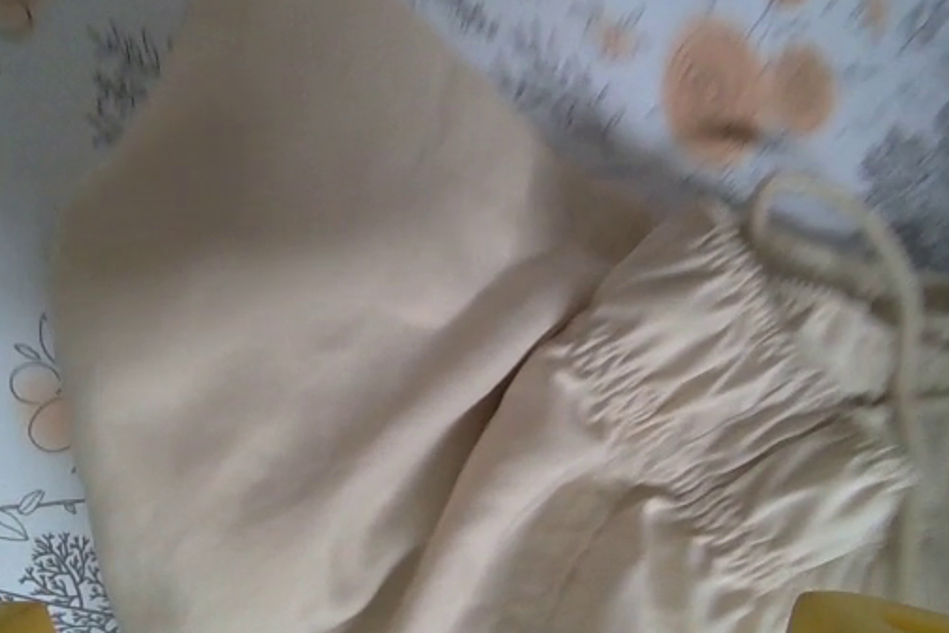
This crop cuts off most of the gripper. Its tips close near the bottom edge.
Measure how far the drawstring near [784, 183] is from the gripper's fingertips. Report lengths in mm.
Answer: 213 millimeters.
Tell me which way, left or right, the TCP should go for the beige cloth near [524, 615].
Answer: Right.
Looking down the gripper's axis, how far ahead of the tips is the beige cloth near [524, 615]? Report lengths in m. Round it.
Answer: 0.05 meters.
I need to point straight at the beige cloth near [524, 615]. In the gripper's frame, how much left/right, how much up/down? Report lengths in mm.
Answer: Right by 24 millimeters / down by 50 millimeters.
